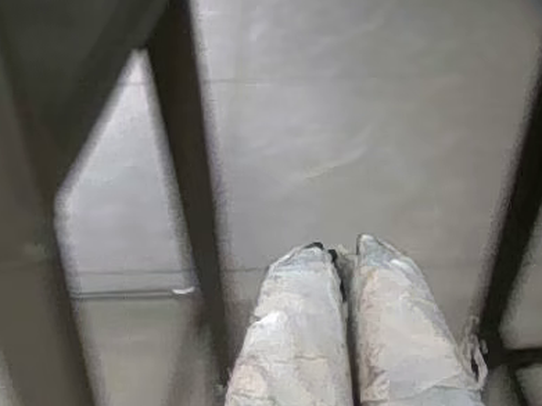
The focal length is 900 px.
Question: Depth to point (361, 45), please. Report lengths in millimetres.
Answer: about 1917 mm

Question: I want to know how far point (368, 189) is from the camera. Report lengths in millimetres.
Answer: about 1453 mm

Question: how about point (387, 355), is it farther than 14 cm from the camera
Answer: no

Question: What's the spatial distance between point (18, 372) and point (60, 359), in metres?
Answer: about 0.026 m

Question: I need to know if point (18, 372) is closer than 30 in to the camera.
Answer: yes

